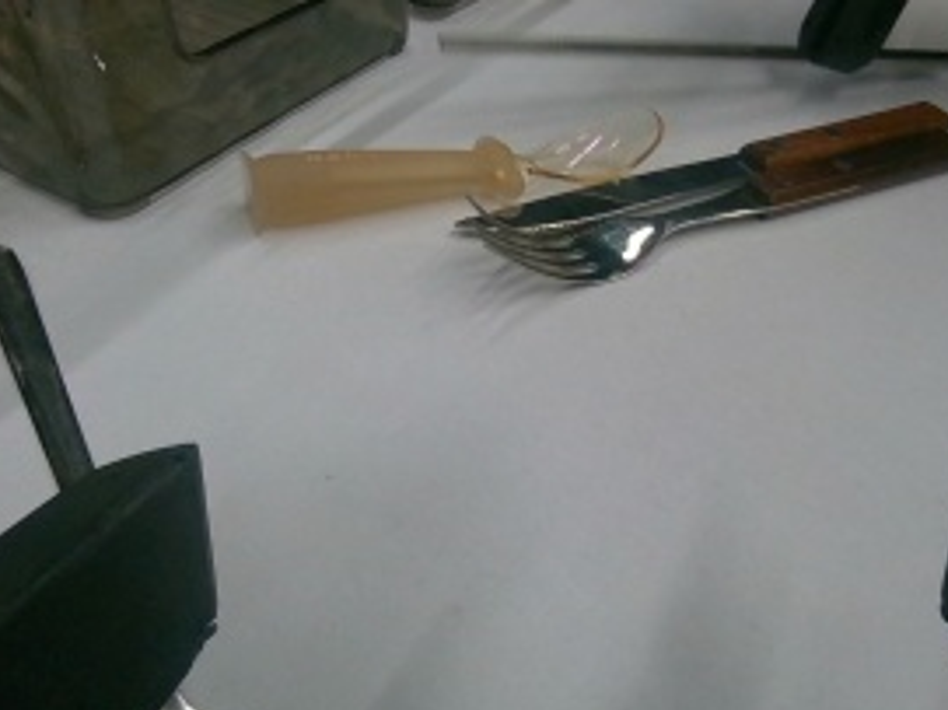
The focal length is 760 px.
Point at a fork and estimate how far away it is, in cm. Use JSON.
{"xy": [585, 253], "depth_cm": 21.2}
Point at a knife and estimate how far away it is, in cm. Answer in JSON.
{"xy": [669, 187], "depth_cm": 23.6}
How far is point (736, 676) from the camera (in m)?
0.138
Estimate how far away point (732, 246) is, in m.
0.229
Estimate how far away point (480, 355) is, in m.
0.186
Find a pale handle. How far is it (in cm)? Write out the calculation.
Pixel: (313, 187)
Endpoints: (251, 193), (519, 166)
Size in pixels = √((519 - 251)² + (193 - 166)²) = 269 px
Physical size ≈ 7.9 cm
Depth = focal length · physical size / size in pixels = 760 · 7.9 / 269 = 22.3 cm
